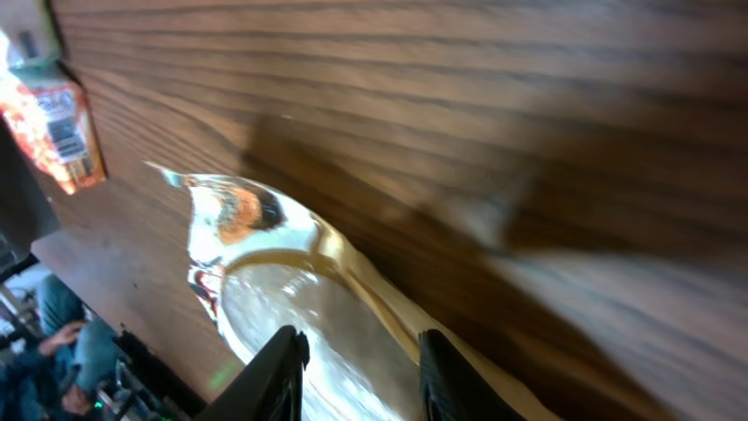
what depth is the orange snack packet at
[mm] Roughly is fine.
199

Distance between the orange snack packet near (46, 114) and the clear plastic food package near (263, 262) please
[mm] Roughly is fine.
175

